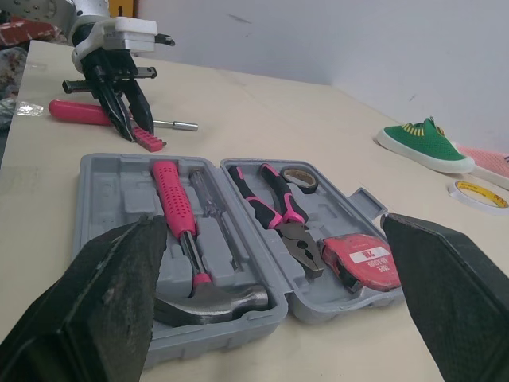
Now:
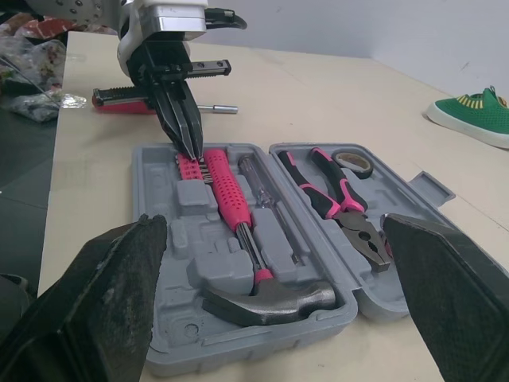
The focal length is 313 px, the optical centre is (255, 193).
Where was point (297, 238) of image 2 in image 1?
[238, 245]
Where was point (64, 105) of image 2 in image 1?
[19, 112]
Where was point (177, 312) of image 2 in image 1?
hidden
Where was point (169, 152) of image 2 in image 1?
[119, 162]
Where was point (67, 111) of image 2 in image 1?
[21, 118]
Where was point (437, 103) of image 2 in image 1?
[385, 129]
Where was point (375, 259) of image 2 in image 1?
[310, 266]
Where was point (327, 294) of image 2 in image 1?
[260, 296]
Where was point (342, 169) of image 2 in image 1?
[288, 184]
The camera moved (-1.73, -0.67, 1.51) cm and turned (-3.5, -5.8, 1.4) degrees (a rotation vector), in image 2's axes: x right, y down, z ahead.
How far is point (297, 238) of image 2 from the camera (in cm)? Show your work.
In image 1: (238, 245)
Lens distortion: small
Corrected for the turn = (238, 245) rotated by (3.5, 5.8, -1.4) degrees = (271, 226)
Parallax in x = 271 - 297 = -26 px
Pixels from centre = 271 - 255 = 16 px
Depth = (focal length * move right - pixels from centre * move ahead) / parallax = (313 * (-1.73) - 16 * 1.51) / (-26) = (-541.49 - 24.16) / (-26) = -565.65 / (-26) = 21.8 cm
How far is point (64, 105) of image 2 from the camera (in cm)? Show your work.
In image 1: (19, 112)
Lens distortion: small
Corrected for the turn = (19, 112) rotated by (3.5, 5.8, -1.4) degrees = (60, 103)
Parallax in x = 60 - 64 = -4 px, too small to triangulate
Depth ~ 35.4 cm
